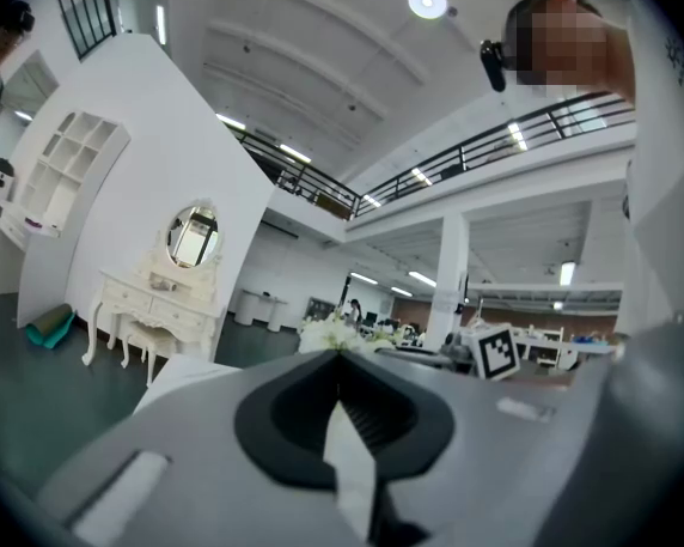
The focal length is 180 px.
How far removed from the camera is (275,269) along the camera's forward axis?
427.1 cm

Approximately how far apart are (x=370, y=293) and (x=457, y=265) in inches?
145.72

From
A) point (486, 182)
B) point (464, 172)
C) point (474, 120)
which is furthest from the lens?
point (474, 120)

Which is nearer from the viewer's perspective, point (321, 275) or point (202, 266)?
point (202, 266)

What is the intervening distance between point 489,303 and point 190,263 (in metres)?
7.32

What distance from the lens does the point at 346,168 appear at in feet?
18.36

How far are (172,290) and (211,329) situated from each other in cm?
46.6

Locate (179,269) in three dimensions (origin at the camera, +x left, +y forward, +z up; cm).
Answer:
(137.6, 121.5, 1.8)

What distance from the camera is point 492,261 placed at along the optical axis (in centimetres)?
330.7

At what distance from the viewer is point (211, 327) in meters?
1.07

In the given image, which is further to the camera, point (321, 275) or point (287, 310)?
point (321, 275)

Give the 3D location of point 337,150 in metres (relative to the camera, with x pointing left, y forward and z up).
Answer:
(0.121, 5.682, 4.425)

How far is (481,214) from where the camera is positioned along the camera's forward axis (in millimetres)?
1733

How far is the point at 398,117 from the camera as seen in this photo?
12.619 ft

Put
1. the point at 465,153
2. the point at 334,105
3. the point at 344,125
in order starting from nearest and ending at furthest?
the point at 465,153, the point at 334,105, the point at 344,125

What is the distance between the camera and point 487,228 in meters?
2.39

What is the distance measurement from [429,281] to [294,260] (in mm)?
3622

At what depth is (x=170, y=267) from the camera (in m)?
1.16

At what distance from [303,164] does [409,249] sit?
3.06 metres

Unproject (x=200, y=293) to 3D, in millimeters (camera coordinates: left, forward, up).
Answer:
(1223, 1311, -188)

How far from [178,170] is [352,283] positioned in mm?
4489

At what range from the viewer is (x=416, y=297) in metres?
5.26
